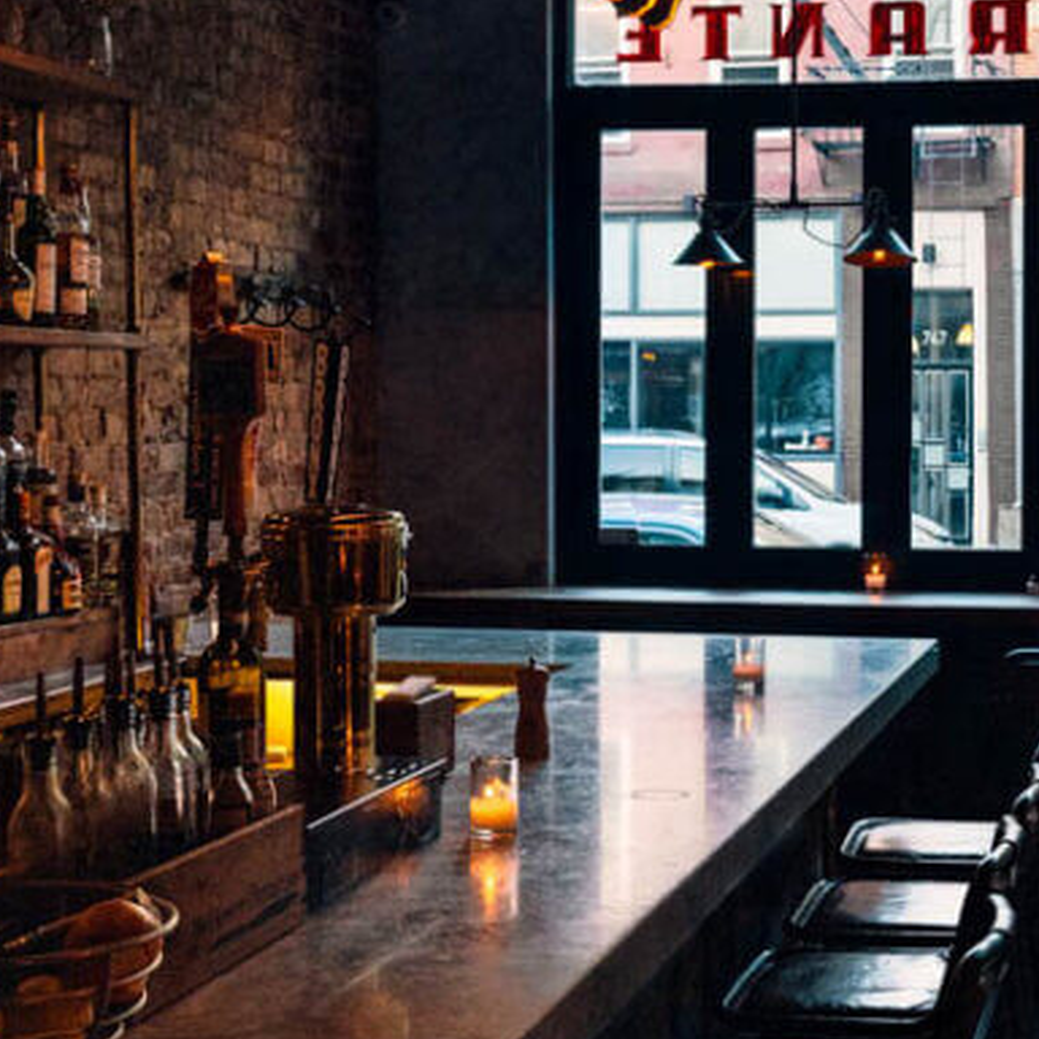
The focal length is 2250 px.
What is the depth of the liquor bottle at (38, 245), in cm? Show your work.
Edges: (35, 167), (53, 322)
True size ≈ 32.6 cm
Size in pixels = √((53 − 35)² + (322 − 167)²) = 156 px
Depth = focal length × true size ÷ size in pixels = 2250 × 32.6 ÷ 156 = 470.2 cm
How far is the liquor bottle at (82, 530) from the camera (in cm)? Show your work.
Edges: (71, 455), (90, 602)
True size ≈ 32.4 cm
Size in pixels = √((90 − 71)² + (602 − 455)²) = 148 px
Depth = focal length × true size ÷ size in pixels = 2250 × 32.4 ÷ 148 = 492.6 cm
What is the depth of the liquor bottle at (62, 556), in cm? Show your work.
Edges: (57, 498), (67, 614)
True size ≈ 24.1 cm
Size in pixels = √((67 − 57)² + (614 − 498)²) = 116 px
Depth = focal length × true size ÷ size in pixels = 2250 × 24.1 ÷ 116 = 467.5 cm
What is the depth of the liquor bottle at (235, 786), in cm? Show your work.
Edges: (231, 738), (234, 832)
True size ≈ 9.5 cm
Size in pixels = √((234 − 231)² + (832 − 738)²) = 94 px
Depth = focal length × true size ÷ size in pixels = 2250 × 9.5 ÷ 94 = 227.4 cm
